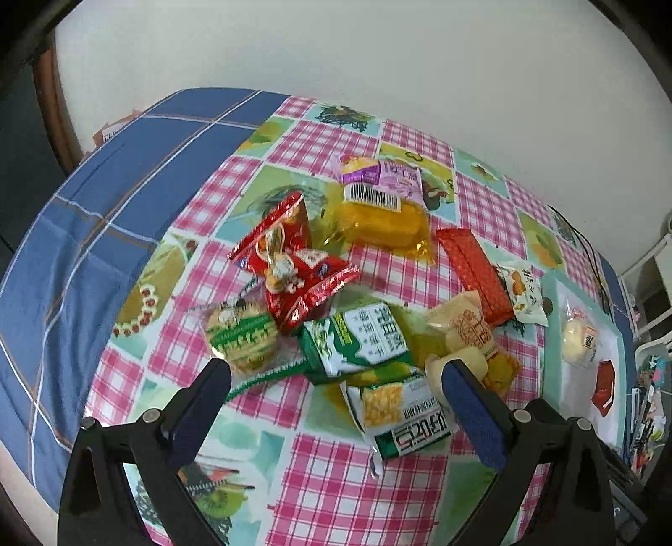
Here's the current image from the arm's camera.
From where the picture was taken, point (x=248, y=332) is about 16.0 cm away.
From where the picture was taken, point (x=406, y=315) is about 21.2 cm away.
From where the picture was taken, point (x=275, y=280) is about 16.2 cm away.
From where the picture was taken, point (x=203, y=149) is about 26.6 cm away.
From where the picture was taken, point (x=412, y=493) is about 14.1 cm away.
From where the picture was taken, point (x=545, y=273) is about 28.4 cm away.
